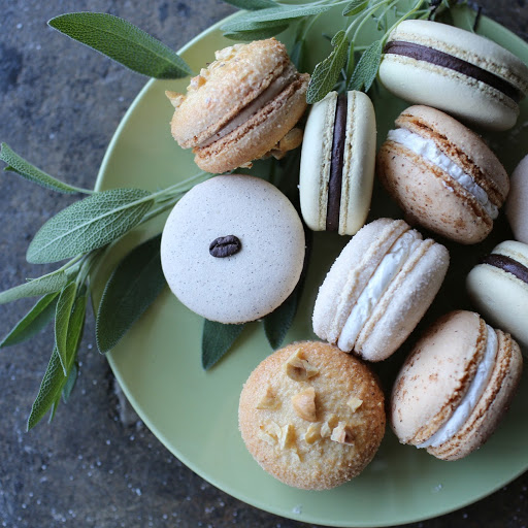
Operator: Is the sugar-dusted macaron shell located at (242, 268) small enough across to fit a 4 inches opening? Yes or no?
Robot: Yes.
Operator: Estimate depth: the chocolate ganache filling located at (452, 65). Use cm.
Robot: 27.2
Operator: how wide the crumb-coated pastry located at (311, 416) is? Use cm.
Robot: 4.5
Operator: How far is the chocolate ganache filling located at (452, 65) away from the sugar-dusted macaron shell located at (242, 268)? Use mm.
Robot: 90
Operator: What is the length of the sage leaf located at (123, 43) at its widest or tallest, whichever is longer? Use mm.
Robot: 47
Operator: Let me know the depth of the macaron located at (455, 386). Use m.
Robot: 0.265
